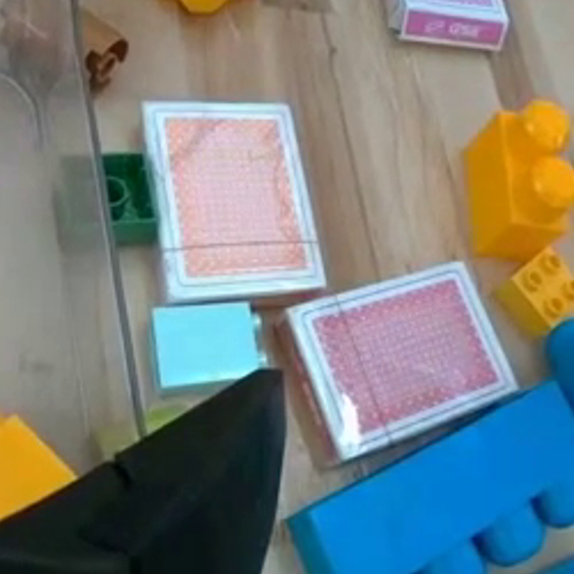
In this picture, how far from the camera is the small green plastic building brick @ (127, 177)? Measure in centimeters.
Around 30.7 centimeters.
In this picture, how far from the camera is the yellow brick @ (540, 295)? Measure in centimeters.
Around 36.1 centimeters.
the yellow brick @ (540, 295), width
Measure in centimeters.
That'd be about 3.7 centimeters.
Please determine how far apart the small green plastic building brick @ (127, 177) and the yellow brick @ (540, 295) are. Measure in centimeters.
Around 19.5 centimeters.
